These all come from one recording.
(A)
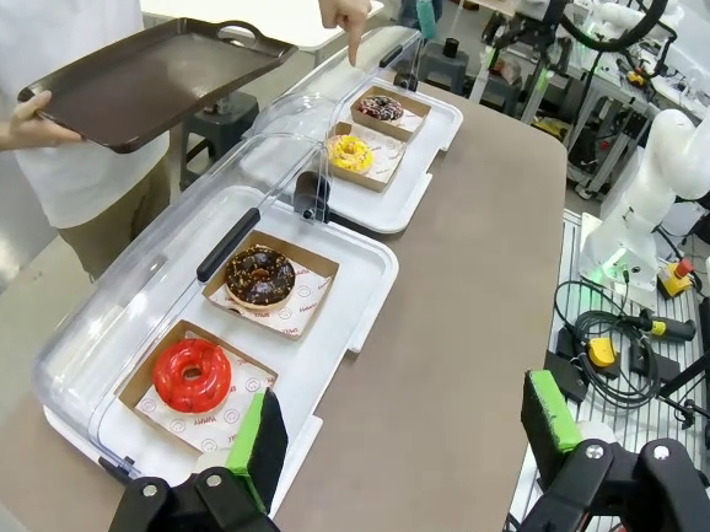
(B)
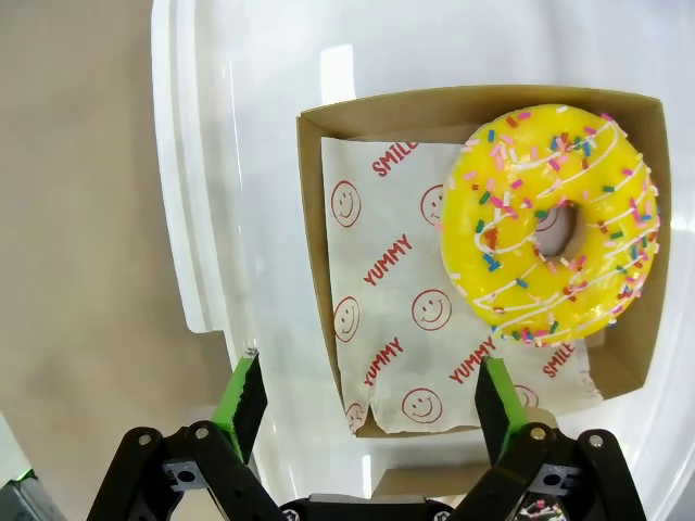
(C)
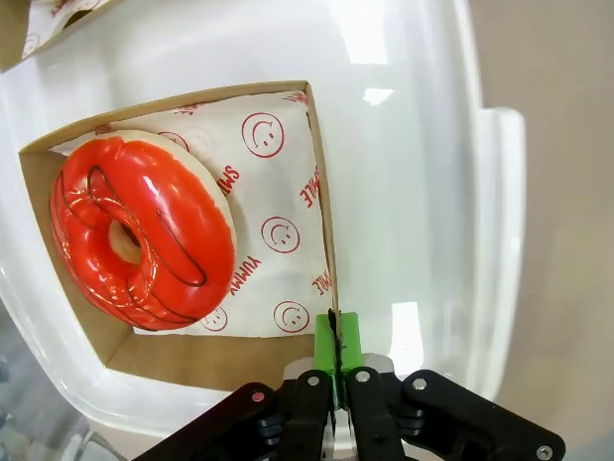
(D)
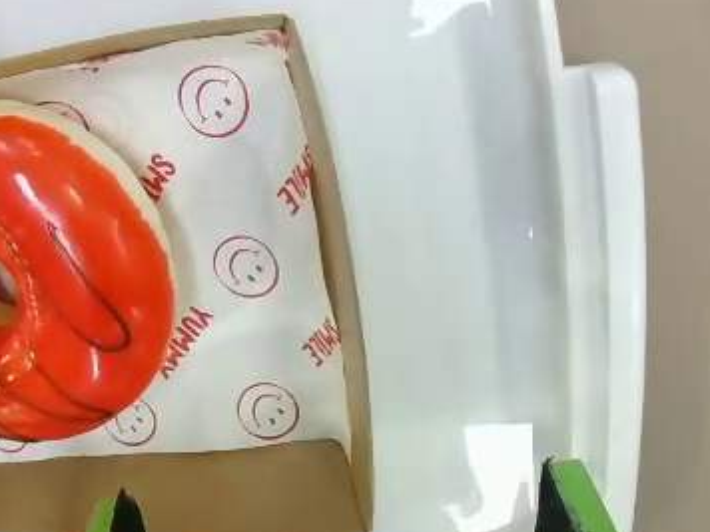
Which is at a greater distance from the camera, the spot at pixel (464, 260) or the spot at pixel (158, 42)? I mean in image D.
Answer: the spot at pixel (464, 260)
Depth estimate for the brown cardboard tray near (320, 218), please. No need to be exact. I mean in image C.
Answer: approx. 6 inches
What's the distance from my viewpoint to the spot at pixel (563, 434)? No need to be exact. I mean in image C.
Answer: approx. 9 inches
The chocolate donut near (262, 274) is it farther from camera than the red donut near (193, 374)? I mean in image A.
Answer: yes
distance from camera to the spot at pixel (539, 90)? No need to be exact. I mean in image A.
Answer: approx. 82 inches
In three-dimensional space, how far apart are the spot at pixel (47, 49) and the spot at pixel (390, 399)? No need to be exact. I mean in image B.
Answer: approx. 11 inches
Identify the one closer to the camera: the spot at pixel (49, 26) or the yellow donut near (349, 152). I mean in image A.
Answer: the spot at pixel (49, 26)
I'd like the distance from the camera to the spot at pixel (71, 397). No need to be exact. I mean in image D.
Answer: approx. 7 inches
